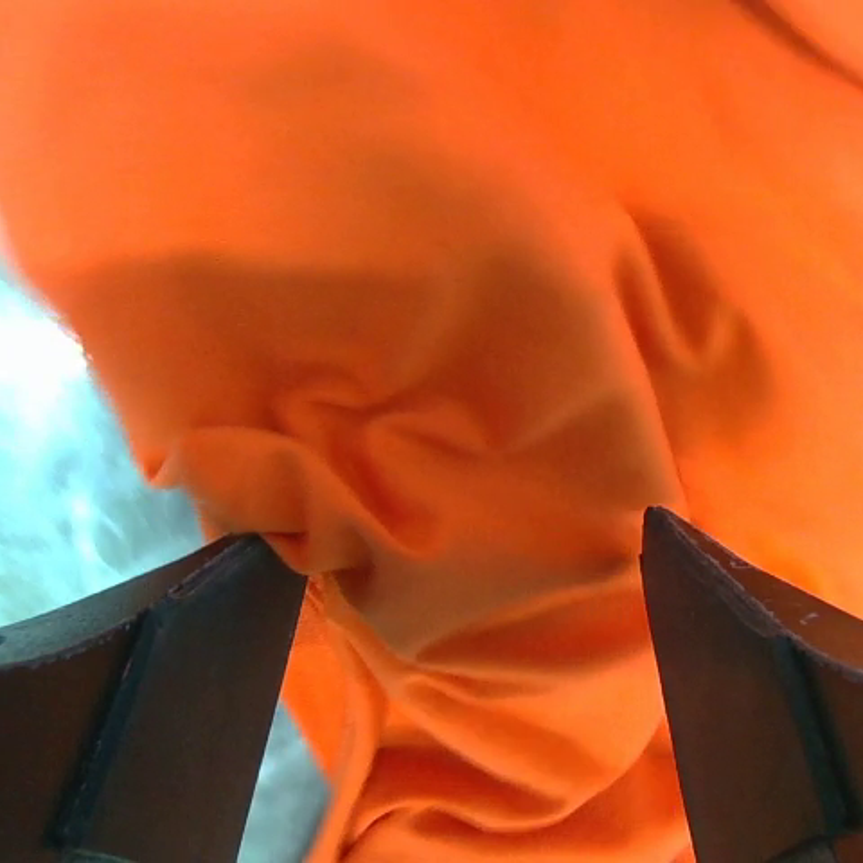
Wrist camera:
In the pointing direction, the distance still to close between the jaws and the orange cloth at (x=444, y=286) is 2.0 cm.
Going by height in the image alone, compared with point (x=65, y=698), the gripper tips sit higher.
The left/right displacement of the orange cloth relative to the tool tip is 0.4 cm to the left.
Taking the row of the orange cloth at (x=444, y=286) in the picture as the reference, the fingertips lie below it.
